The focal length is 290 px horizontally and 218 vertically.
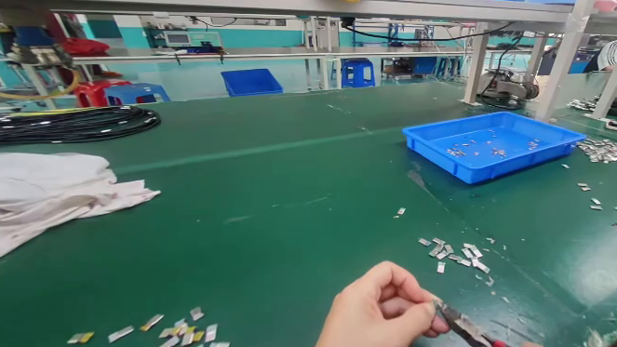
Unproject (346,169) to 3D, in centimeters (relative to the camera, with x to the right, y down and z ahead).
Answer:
(7.8, -0.9, 60.1)

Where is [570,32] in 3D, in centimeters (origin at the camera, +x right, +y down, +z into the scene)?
(62.5, -44.4, 48.8)

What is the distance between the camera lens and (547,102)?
63.7 centimetres

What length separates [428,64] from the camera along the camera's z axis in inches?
166.64

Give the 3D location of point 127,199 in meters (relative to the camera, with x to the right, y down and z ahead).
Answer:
(-0.273, 0.044, 0.586)

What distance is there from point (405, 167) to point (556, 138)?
0.420 metres

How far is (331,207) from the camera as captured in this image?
51.3 centimetres

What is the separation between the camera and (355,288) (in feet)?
0.848

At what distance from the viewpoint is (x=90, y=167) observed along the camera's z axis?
0.626 meters

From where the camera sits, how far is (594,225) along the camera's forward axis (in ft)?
1.225

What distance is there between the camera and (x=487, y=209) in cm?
44.3

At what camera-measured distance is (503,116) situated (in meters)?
0.715

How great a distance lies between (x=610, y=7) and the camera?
47.0 centimetres
